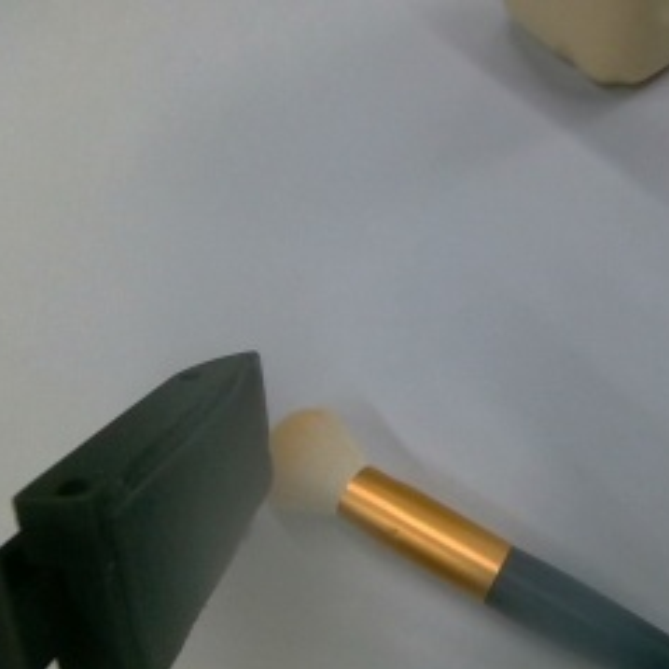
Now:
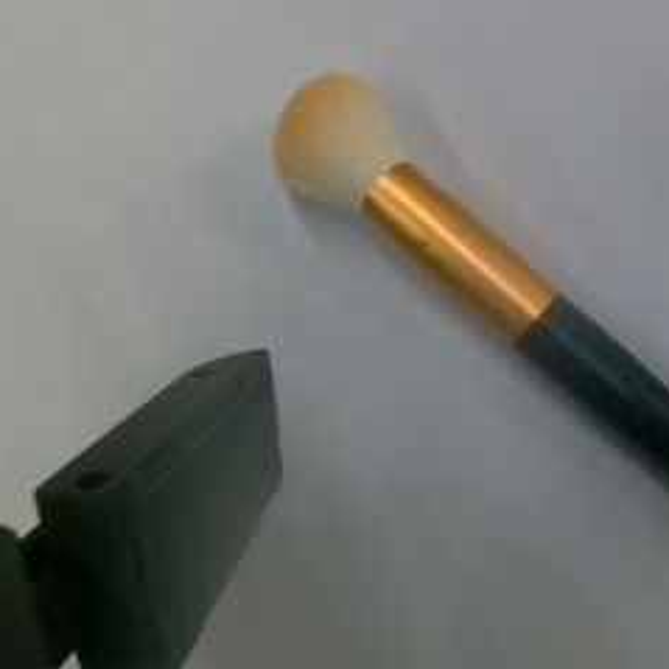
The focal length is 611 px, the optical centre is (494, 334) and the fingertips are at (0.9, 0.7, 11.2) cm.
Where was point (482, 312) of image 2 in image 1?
[453, 580]
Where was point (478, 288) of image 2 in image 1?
[445, 560]
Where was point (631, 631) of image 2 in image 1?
out of view
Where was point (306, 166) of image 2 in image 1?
[288, 490]
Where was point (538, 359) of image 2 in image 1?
[510, 611]
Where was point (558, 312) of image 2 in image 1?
[515, 562]
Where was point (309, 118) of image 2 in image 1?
[285, 450]
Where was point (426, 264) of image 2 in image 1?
[397, 548]
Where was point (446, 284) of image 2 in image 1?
[417, 562]
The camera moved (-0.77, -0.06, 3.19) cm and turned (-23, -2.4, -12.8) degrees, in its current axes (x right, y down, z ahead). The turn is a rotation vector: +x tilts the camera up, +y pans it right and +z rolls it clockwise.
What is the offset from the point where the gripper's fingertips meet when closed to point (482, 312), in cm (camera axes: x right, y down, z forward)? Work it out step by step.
Match in image 1: (453, 580)
Lens distortion: small
Corrected for the turn = (453, 580) rotated by (23, 2.4, 12.8) degrees = (457, 313)
Disparity in x = 457 - 482 = -25 px
Pixels from centre = 457 - 494 = -37 px
Depth = (focal length * move right - pixels from centre * move ahead) / disparity = (611 * (-0.77) - (-37) * 3.19) / (-25) = (-470.47 - (-118.03)) / (-25) = -352.44 / (-25) = 14.1 cm
Right of the camera = (x - centre x) * depth / focal length = (482 - 494) * 14.1 / 611 = -0.3 cm
Down from the camera = (y - centre y) * depth / focal length = (312 - 334) * 14.1 / 611 = -0.5 cm
From the fingertips = (right, down, depth) - fingertips = (-0.3, -0.5, 14.1) - (0.9, 0.7, 11.2) = (-1.2, -1.2, 2.9) cm
Between the fingers? no
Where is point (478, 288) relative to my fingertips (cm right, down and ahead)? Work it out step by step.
Match in image 1: (445, 560)
Lens distortion: small
Corrected for the turn = (445, 560) rotated by (23, 2.4, 12.8) degrees = (454, 294)
Disparity in x = 454 - 478 = -24 px
Pixels from centre = 454 - 494 = -40 px
Depth = (focal length * move right - pixels from centre * move ahead) / disparity = (611 * (-0.77) - (-40) * 3.19) / (-24) = (-470.47 - (-127.6)) / (-24) = -342.87 / (-24) = 14.3 cm
Right of the camera = (x - centre x) * depth / focal length = (478 - 494) * 14.3 / 611 = -0.4 cm
Down from the camera = (y - centre y) * depth / focal length = (288 - 334) * 14.3 / 611 = -1.1 cm
From the fingertips = (right, down, depth) - fingertips = (-0.4, -1.1, 14.3) - (0.9, 0.7, 11.2) = (-1.3, -1.8, 3.1) cm
Between the fingers? no
